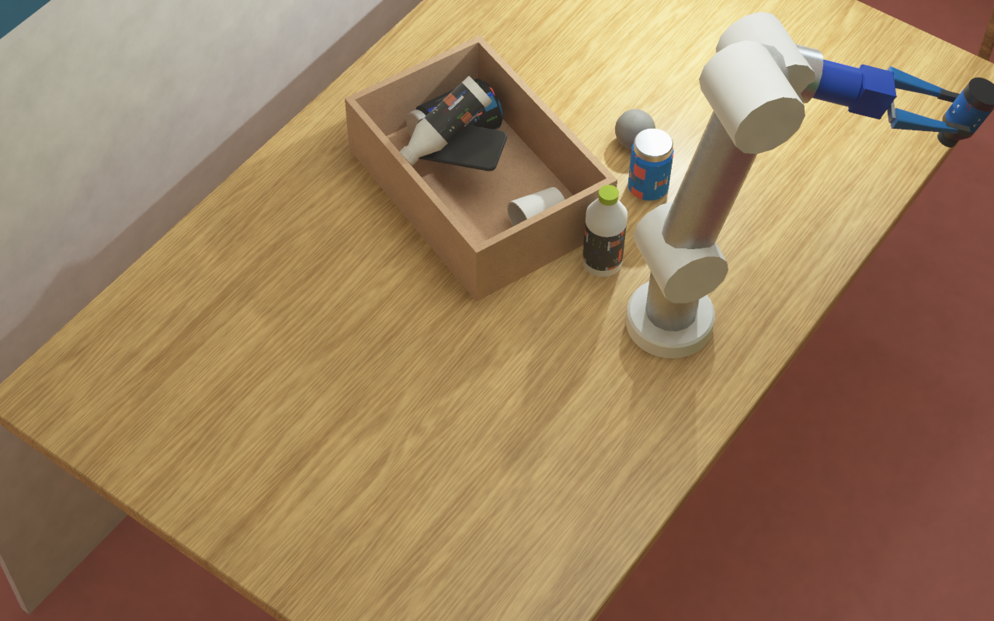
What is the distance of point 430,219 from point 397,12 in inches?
30.60

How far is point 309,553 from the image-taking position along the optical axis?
7.531 ft

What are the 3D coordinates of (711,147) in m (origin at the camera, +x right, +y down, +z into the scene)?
(0.286, -0.217, 2.213)

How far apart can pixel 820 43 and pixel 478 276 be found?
0.823m

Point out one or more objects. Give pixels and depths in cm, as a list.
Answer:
- ball (632, 126): 270.1 cm

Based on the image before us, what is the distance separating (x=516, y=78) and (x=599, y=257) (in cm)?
34.2

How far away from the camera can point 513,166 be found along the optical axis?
2.723m

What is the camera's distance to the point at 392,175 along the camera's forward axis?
2.623 meters

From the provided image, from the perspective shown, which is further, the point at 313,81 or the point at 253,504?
the point at 313,81

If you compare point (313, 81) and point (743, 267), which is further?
point (313, 81)

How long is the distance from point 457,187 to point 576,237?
227 millimetres

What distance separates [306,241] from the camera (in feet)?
8.623

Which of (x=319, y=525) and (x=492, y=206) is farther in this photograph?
(x=492, y=206)

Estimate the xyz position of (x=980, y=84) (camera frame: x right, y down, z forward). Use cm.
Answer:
(68.4, -32.0, 235.2)

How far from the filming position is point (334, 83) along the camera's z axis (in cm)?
283.7

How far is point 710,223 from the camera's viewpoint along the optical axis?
2298mm

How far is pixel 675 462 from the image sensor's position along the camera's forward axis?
2389mm

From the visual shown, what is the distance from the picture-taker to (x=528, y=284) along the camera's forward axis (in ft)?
8.466
